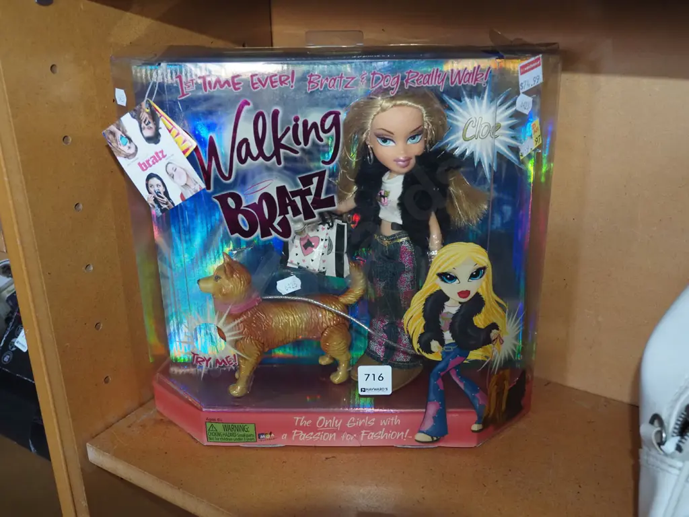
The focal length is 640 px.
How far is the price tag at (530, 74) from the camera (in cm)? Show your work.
Edge pixels: (540, 55), (520, 92)
Actual span ≈ 3.1 cm
Apparent span = √((540 − 520)² + (92 − 55)²) = 42 px
Depth = focal length × actual span ÷ apparent span = 640 × 3.1 ÷ 42 = 47.2 cm
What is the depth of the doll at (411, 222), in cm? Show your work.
Edge pixels: (383, 92), (409, 383)
Actual span ≈ 24.5 cm
Apparent span = √((409 − 383)² + (383 − 92)²) = 292 px
Depth = focal length × actual span ÷ apparent span = 640 × 24.5 ÷ 292 = 53.7 cm
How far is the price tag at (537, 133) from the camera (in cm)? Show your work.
Edge pixels: (534, 120), (538, 147)
Actual span ≈ 2.1 cm
Apparent span = √((538 − 534)² + (147 − 120)²) = 27 px
Depth = focal length × actual span ÷ apparent span = 640 × 2.1 ÷ 27 = 49.8 cm
